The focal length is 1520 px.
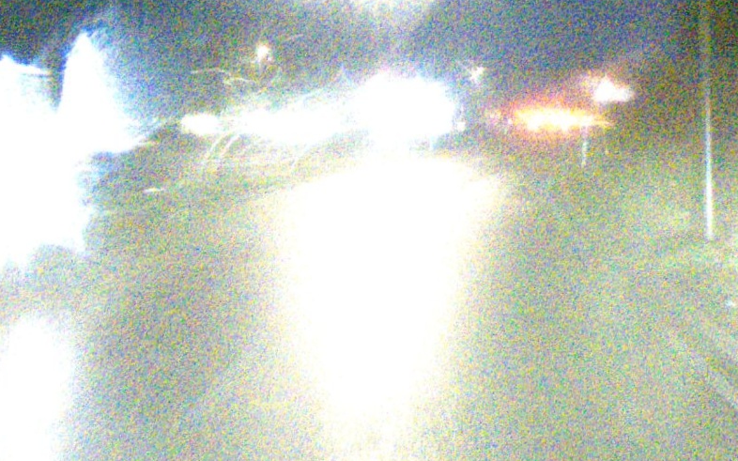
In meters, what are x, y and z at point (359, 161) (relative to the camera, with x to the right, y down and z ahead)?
(-0.34, -2.31, 53.32)

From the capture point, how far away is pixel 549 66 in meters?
52.7

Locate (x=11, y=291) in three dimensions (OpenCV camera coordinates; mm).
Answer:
(-3109, 492, 13534)

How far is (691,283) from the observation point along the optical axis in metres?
12.8

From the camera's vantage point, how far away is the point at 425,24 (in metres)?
53.1

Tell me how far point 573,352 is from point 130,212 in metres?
12.3

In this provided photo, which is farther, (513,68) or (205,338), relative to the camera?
(513,68)

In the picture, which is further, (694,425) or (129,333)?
(129,333)

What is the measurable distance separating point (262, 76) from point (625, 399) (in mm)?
45382

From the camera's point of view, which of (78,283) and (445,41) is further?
(445,41)

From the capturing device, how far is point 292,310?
40.1 feet

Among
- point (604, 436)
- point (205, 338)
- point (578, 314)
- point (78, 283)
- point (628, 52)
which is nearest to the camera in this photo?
point (604, 436)

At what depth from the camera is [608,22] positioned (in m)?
52.3

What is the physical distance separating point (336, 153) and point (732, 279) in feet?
134

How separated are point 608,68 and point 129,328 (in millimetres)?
42847

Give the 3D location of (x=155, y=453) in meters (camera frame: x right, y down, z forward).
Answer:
(-1.00, 0.99, 7.34)

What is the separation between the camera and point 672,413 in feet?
26.6

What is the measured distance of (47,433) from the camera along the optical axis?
7700 mm

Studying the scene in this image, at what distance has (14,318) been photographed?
11466mm

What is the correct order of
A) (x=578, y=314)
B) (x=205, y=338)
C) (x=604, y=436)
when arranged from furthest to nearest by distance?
(x=578, y=314), (x=205, y=338), (x=604, y=436)

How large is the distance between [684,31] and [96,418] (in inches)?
1818

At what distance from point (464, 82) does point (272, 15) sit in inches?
278

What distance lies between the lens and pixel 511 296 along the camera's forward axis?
42.2 feet
